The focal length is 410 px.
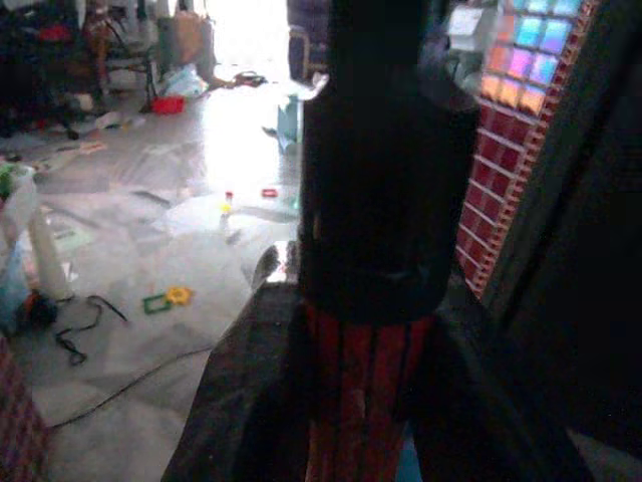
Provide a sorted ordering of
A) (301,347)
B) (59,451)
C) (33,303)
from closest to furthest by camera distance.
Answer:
1. (301,347)
2. (59,451)
3. (33,303)

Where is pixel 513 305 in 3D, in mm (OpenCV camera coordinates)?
(406, 138, 876)

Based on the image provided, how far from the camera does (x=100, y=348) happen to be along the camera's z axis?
1045 mm

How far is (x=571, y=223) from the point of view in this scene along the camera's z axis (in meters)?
0.748

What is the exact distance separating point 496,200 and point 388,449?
30.12 inches

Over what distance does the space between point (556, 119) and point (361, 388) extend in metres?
0.708

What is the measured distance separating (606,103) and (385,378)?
28.87 inches

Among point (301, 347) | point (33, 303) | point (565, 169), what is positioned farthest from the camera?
point (33, 303)

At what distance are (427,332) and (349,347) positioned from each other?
0.044 ft

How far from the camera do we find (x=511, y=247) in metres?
0.773

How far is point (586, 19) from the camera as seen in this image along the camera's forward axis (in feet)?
1.876

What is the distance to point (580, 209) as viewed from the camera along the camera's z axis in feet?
2.397

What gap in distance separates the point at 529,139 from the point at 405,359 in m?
0.721

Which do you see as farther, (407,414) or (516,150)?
(516,150)

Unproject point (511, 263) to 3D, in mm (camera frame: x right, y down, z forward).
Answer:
(363, 43, 791)

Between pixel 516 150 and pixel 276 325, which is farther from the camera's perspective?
pixel 516 150

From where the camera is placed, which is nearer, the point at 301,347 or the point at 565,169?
the point at 301,347

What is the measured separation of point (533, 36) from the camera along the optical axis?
64.9 cm

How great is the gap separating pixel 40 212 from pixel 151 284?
365mm

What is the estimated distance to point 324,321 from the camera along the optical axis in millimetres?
63

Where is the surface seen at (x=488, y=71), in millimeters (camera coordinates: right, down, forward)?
(300, -309, 744)

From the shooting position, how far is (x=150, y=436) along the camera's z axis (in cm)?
87.1

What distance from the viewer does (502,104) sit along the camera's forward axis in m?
0.724
